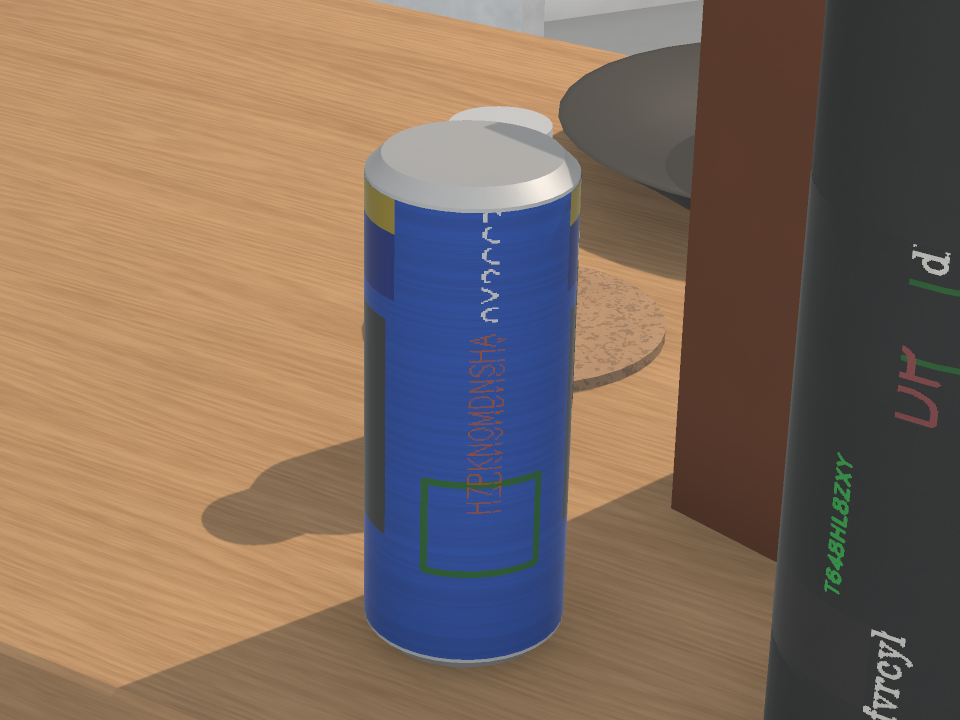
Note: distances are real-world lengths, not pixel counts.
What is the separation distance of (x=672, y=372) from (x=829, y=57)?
29.1 centimetres

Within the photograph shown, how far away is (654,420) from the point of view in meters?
0.750

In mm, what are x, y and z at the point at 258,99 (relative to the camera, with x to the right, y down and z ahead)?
(-93, -109, 1005)

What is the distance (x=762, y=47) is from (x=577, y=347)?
0.186 metres

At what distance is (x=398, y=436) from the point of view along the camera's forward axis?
59.5 cm

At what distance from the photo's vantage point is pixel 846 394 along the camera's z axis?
511 millimetres

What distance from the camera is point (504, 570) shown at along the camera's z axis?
1.992 feet

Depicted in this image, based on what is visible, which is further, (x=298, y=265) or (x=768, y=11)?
(x=298, y=265)

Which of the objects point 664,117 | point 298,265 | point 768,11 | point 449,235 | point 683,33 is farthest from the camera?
point 683,33

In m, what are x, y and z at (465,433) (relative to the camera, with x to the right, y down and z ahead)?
(-0.004, 0.018, 0.588)

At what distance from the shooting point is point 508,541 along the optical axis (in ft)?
1.980

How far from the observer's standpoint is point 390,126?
0.980 meters

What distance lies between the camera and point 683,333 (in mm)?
675

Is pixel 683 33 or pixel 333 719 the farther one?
pixel 683 33

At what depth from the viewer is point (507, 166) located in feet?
1.889

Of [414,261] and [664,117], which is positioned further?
[664,117]

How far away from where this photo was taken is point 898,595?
51.8 centimetres

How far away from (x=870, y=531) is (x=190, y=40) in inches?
24.49

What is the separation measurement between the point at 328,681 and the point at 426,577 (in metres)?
0.038

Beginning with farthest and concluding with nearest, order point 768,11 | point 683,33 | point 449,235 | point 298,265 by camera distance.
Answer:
1. point 683,33
2. point 298,265
3. point 768,11
4. point 449,235

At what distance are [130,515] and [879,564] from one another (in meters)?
0.254

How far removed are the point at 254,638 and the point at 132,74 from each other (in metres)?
0.452

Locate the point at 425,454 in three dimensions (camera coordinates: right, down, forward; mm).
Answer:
(-13, 23, 593)
